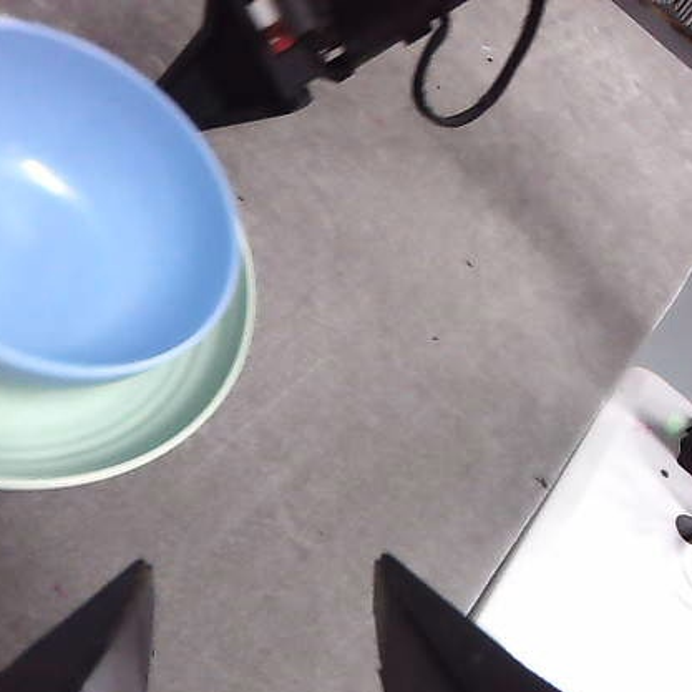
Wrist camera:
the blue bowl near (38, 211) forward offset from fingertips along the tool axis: 23.8 cm
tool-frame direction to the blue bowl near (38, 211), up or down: up
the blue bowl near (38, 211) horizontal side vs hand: left
